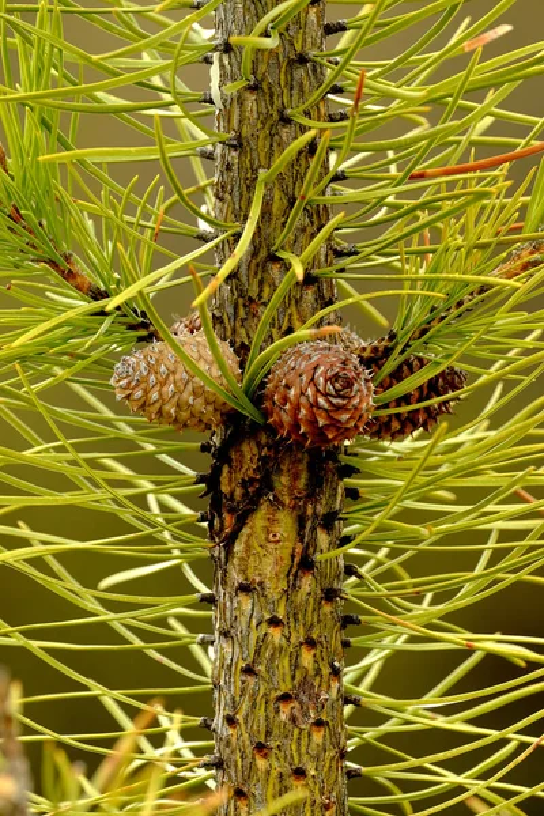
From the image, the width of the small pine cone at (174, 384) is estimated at 3.0 cm.
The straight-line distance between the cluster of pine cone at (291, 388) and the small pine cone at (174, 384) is 3.9 cm.
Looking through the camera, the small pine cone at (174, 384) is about 51.8 cm away.
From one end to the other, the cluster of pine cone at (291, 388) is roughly 11.1 cm.
